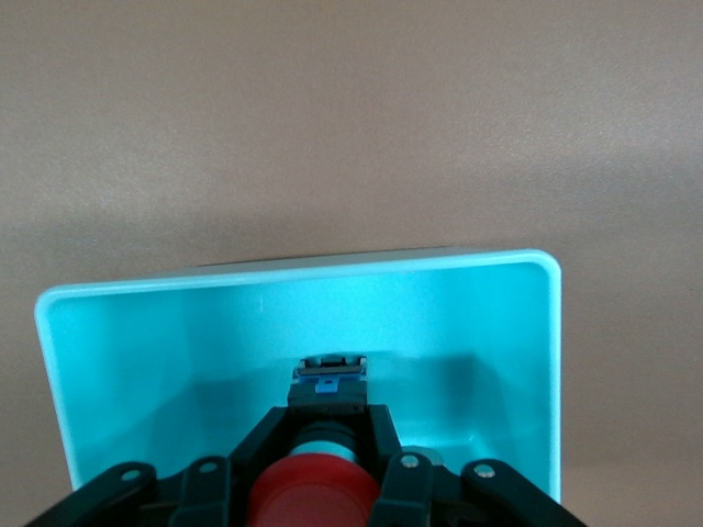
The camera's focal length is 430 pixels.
Is point (31, 390) more remote from the camera than point (470, 75)? Return a boolean. true
Please give distance of point (458, 176) from point (602, 429). [centimetres] Answer in a sentence. Point (602, 429) lies at a distance from point (458, 176) of about 13.6 centimeters.
What is the distance between the camera and point (85, 204)? [centimetres] Tell me briefly. The camera sees point (85, 204) at a depth of 18.2 centimeters.
Depth of point (602, 429) from the viewer? [centimetres] Tell me briefly. From the lens, point (602, 429) is about 19.6 centimeters away.
Quick one: depth of point (458, 176)? [centimetres] Tell me briefly. By my estimate, point (458, 176) is 17.8 centimeters from the camera.
